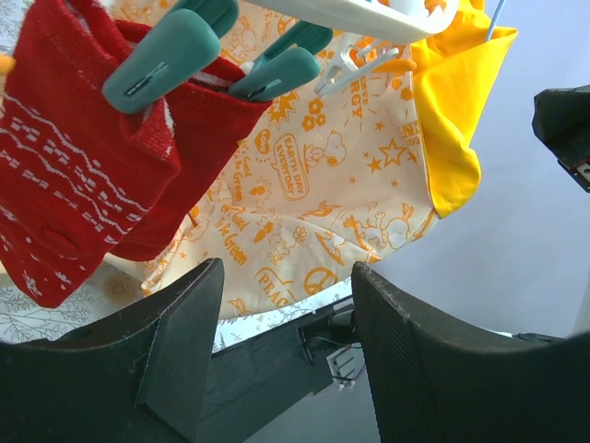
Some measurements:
pixel (540, 301) camera range: 0.744 m
camera-to-pixel (174, 54) distance: 0.099 m
pixel (306, 115) → pixel (456, 162) length: 0.163 m
camera range to pixel (241, 245): 0.355 m
pixel (456, 162) z distance from camera: 0.271 m
depth at pixel (393, 77): 0.274 m
pixel (241, 245) → pixel (174, 54) length: 0.265 m
